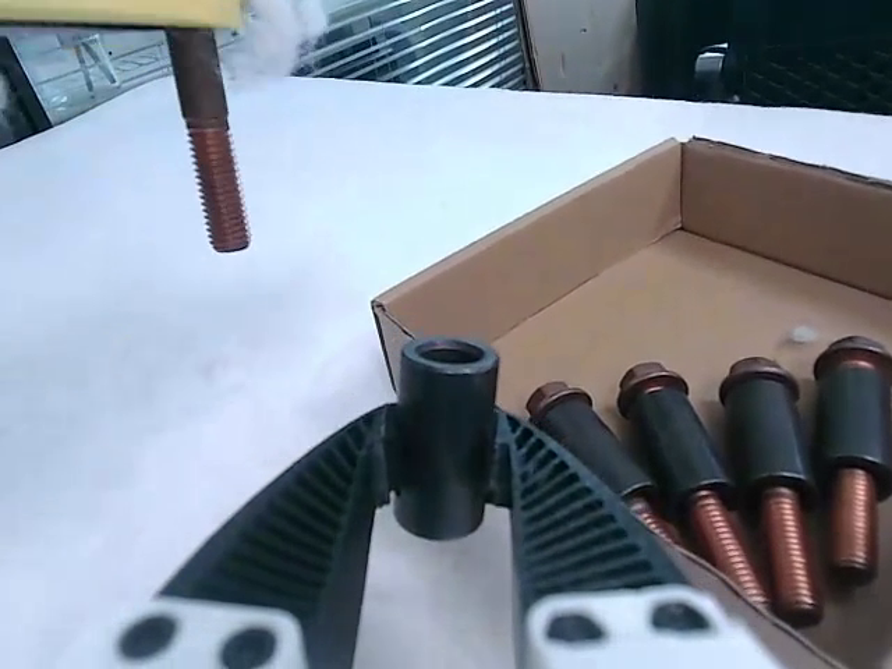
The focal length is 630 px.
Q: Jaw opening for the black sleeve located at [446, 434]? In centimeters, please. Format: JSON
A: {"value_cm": 1.8}
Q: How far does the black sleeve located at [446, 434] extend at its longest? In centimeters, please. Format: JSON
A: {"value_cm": 4.0}
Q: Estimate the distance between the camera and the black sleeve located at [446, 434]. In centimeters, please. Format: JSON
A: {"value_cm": 11.8}
